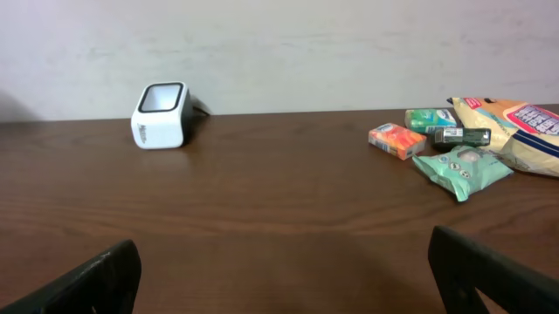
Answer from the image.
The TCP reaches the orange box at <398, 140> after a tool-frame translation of 18 centimeters to the right, 9 centimeters down and 33 centimeters forward.
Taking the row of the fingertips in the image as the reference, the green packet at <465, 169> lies above it.
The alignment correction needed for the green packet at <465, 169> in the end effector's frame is 23 centimeters to the right and 9 centimeters down.
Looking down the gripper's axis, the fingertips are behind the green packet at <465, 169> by 24 centimeters.
